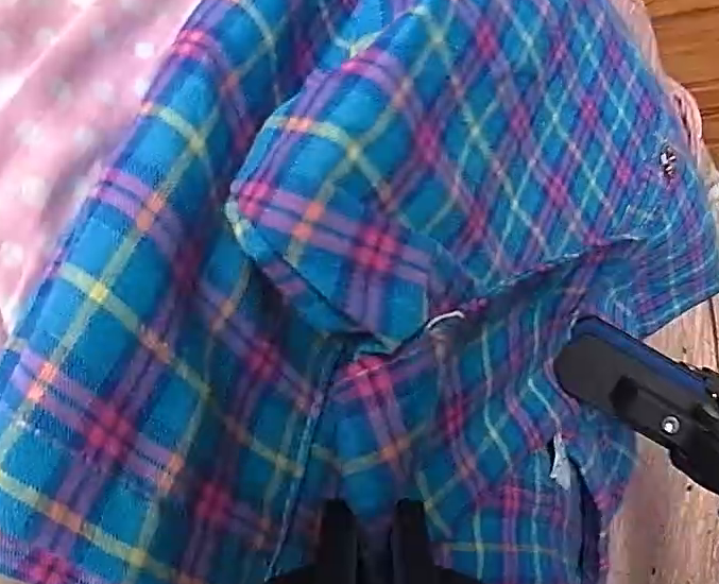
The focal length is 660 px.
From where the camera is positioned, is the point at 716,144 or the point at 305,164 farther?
the point at 716,144

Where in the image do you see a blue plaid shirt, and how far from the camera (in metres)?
(412,147), 0.130 metres

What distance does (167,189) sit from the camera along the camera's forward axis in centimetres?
10.5

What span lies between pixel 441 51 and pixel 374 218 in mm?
43

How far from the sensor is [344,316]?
0.12m

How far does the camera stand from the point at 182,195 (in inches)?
4.18

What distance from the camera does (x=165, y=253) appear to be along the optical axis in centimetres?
10.3

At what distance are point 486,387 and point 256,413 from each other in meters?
0.06

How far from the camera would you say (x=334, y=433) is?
130mm

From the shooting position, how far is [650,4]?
0.53 metres

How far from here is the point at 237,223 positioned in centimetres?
11.3

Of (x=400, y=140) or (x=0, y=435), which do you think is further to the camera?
(x=400, y=140)

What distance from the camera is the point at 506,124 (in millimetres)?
152

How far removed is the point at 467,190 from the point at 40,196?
8.9 centimetres

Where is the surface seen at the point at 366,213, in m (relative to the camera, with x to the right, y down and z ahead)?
(0.001, -0.015, 0.124)

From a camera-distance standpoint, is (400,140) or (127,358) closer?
(127,358)

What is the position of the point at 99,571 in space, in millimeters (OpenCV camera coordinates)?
(-42, 44, 91)

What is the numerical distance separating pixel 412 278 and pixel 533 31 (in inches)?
3.18
